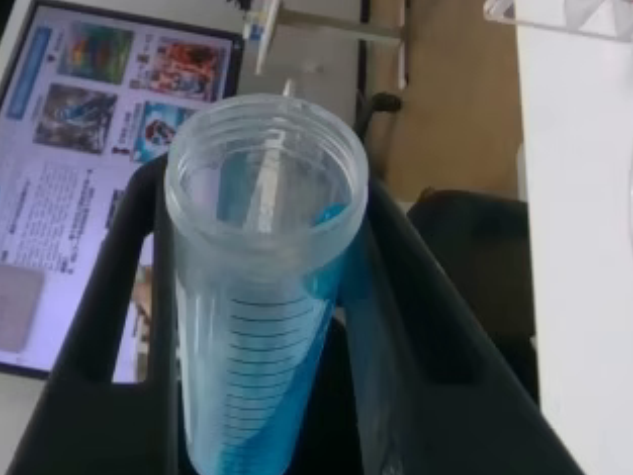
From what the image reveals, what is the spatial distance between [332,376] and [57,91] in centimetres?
297.3

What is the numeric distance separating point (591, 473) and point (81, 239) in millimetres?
2922

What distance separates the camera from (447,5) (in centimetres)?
278.8

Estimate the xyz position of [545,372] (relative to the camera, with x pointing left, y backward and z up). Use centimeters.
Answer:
(-11.3, -35.9, -6.8)

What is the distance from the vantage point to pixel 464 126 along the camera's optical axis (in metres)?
2.433

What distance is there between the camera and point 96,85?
10.568 ft

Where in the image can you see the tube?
[261,332]

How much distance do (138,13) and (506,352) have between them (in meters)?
3.475

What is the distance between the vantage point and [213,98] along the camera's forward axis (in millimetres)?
3300

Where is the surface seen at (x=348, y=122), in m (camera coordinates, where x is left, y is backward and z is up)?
(-0.171, -3.823, 0.663)

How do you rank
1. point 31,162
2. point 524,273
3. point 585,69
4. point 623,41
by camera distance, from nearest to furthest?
point 623,41 → point 585,69 → point 524,273 → point 31,162

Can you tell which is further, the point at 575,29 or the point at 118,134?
the point at 118,134

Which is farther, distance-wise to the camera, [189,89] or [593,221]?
[189,89]

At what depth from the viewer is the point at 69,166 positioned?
10.085 ft

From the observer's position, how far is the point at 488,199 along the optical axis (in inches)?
42.44

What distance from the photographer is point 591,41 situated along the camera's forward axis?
368 mm

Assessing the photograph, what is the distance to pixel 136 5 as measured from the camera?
12.091 feet

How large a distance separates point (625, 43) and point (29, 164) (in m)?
3.157
